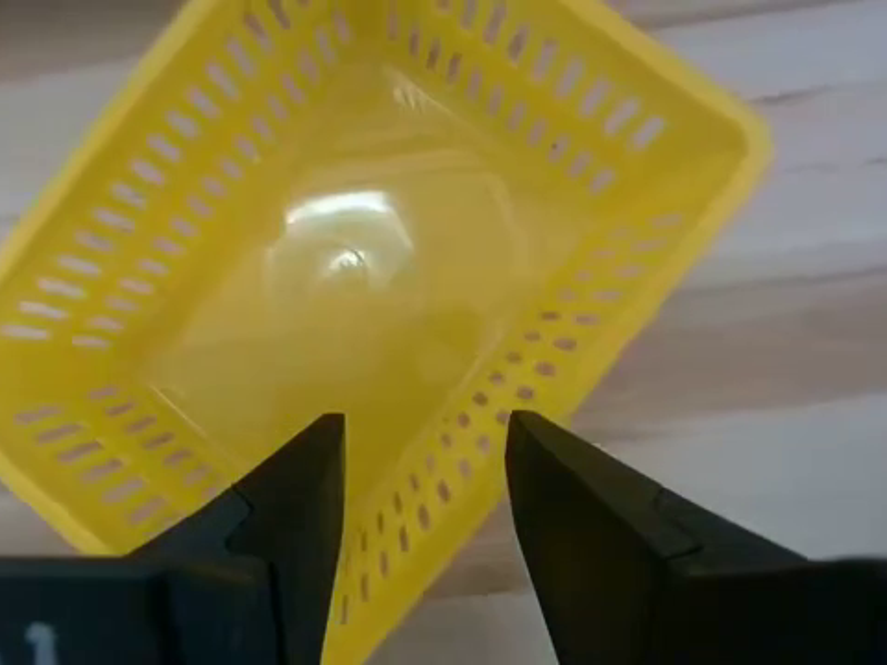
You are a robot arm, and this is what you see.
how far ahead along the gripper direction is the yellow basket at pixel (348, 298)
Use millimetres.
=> 79
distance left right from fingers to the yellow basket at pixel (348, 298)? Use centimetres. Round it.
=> left 2
